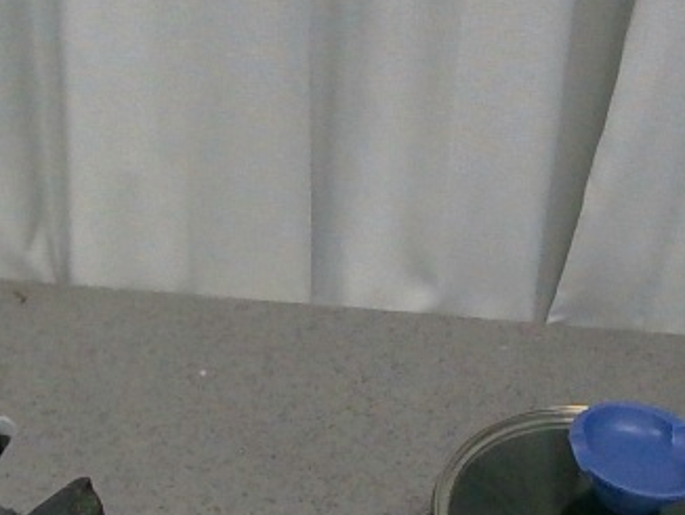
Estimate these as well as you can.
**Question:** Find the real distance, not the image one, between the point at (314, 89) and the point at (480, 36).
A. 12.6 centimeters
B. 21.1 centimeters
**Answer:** A. 12.6 centimeters

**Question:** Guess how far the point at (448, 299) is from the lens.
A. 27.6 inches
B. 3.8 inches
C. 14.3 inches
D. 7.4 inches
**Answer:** A. 27.6 inches

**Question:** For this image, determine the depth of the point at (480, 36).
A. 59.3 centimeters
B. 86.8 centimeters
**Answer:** A. 59.3 centimeters

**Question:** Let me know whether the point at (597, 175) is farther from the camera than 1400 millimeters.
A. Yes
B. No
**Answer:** B. No

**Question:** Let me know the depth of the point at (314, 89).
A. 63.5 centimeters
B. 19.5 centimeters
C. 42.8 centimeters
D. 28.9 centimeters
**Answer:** A. 63.5 centimeters

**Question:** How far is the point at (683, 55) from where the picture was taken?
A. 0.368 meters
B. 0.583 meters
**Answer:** B. 0.583 meters

